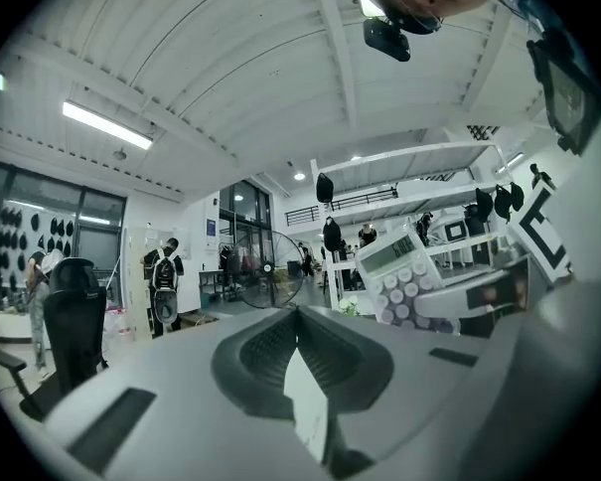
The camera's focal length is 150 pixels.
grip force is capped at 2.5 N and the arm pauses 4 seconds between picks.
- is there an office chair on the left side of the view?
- yes, a black one
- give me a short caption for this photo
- A fisheye view of a busy white workshop, seen from a gripper's camera.
- How far from the camera would you say the surface at <170, 207> is? Roughly is fine.
- 9 ft from the camera.
- At what distance from the camera does the surface at <161, 281> appear? Roughly is fine.
- Close to 5 ft.
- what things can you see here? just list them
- There's a black chair, a large round fan, a device with round buttons, people, ceiling lights, a railing and dark items hanging on the wall.
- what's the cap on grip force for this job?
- The grip force is capped at 2.5 N.
- distance camera the surface at <179, 200>
Roughly is fine.
- Approximately 9 ft.
